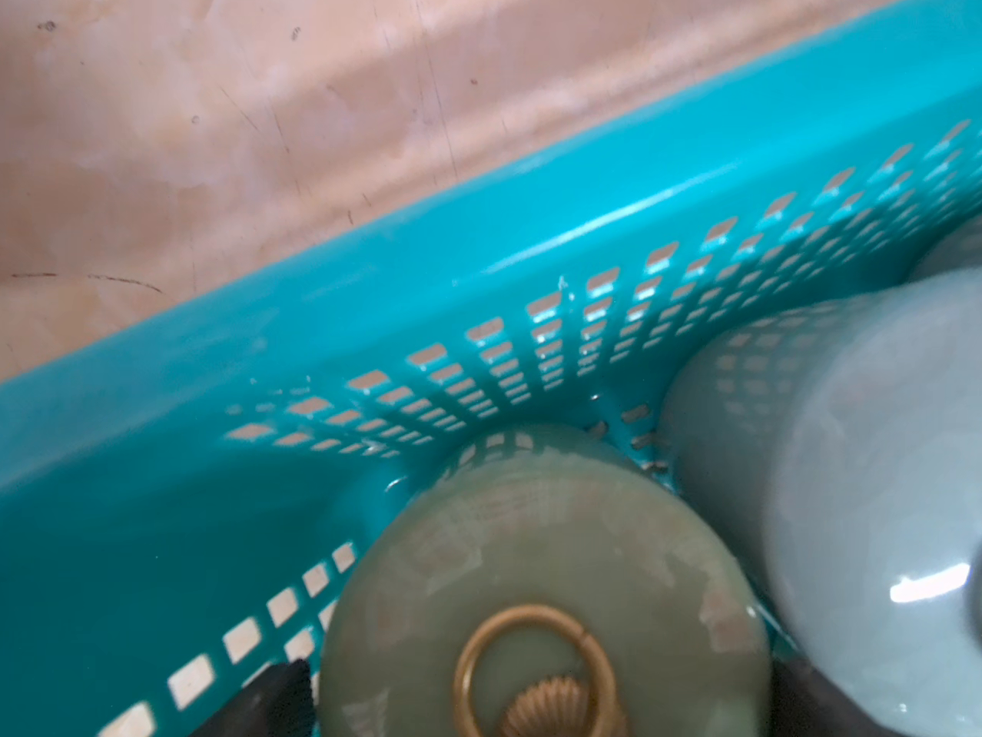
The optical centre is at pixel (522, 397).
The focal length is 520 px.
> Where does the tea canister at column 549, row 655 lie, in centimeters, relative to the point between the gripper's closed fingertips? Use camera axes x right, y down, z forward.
(0.2, -1.4, -1.6)
